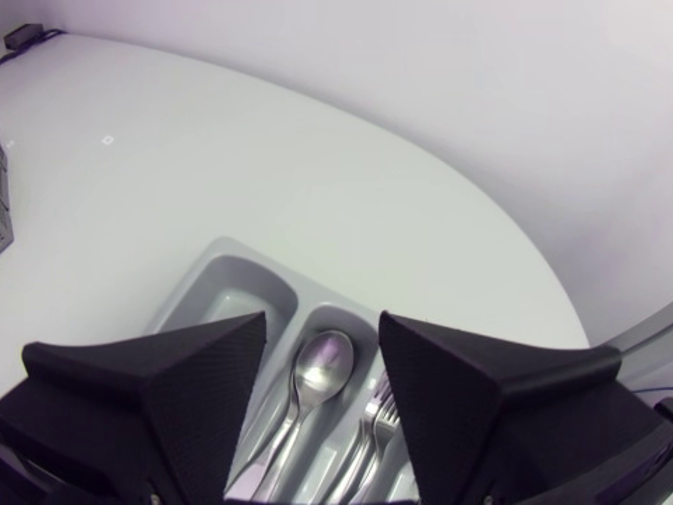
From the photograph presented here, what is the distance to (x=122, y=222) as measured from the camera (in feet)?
0.94

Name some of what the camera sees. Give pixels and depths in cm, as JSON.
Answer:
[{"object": "spoon", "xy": [321, 361], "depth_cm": 23.7}]

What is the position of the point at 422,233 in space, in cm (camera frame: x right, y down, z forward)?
(10.2, -2.2, 36.6)

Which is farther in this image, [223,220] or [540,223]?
[540,223]

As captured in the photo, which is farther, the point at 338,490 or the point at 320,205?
the point at 320,205

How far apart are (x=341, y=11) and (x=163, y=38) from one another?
0.42 meters

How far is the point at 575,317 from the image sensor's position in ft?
1.15

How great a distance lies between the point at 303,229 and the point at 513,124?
0.34 meters

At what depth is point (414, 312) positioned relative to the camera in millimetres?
306

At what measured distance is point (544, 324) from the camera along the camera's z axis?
33.1 centimetres

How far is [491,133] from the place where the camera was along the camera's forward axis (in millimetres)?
417

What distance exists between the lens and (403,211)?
0.38 m

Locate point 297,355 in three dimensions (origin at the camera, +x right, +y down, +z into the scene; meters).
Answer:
(-0.029, 0.080, 0.237)

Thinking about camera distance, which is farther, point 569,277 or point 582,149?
point 569,277

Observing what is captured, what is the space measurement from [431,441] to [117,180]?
0.40m

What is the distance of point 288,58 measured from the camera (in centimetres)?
45.9

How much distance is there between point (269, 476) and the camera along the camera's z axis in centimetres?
19.5

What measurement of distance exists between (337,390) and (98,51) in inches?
33.48
